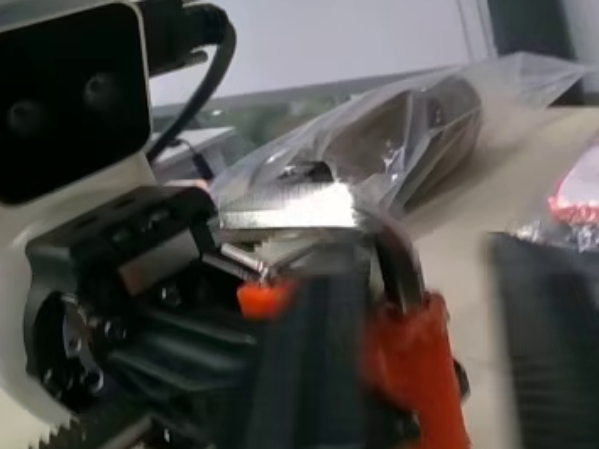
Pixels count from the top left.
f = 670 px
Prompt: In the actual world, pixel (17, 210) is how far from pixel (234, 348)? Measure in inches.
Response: 2.4 in

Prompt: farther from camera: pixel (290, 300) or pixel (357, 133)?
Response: pixel (357, 133)

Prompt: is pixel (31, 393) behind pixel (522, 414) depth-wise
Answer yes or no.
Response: yes

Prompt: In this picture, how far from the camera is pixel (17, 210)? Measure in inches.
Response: 6.0 in

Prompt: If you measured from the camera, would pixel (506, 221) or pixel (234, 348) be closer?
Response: pixel (234, 348)

